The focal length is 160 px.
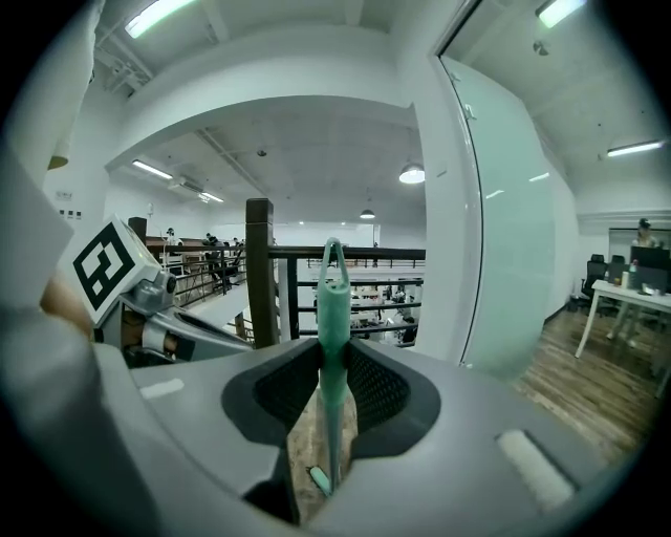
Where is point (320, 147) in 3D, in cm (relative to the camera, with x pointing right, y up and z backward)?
(-34.3, 258.4, -308.5)

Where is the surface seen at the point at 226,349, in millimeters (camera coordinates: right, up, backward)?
(-98, -79, -116)

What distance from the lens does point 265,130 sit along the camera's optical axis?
241.1 centimetres

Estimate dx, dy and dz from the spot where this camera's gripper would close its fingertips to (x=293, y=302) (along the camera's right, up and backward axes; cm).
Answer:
(-28.0, -21.6, -92.6)

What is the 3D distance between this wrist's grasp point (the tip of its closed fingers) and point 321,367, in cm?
2.5

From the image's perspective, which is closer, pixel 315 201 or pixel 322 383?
pixel 322 383

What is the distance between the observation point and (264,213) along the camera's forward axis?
0.926 metres

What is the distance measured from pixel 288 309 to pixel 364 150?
12.209ft

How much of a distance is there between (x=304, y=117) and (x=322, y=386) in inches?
136.16

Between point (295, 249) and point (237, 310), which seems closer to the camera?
point (295, 249)

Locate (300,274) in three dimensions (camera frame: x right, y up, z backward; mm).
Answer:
(-240, -78, -1060)

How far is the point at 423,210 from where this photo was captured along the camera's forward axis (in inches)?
220.00

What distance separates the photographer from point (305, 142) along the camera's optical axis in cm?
288.5

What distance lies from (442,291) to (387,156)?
3781 mm

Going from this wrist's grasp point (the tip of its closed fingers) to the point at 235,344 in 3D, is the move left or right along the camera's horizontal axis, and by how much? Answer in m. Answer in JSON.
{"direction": "left", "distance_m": 0.090}

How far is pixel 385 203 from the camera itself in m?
5.608

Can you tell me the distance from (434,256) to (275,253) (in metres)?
0.993

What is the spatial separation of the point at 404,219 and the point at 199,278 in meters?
6.578

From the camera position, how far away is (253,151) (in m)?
3.003

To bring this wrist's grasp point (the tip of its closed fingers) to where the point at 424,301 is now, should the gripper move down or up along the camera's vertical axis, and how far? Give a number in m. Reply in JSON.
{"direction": "down", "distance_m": 0.207}

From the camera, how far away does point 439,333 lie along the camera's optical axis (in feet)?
2.565

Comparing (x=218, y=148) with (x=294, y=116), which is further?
(x=218, y=148)

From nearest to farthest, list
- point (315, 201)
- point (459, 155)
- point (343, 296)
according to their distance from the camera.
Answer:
1. point (343, 296)
2. point (459, 155)
3. point (315, 201)

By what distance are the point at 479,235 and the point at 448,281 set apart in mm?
295

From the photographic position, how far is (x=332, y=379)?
0.104 meters

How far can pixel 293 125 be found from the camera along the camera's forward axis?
2378mm

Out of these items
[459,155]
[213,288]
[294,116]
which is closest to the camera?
[459,155]
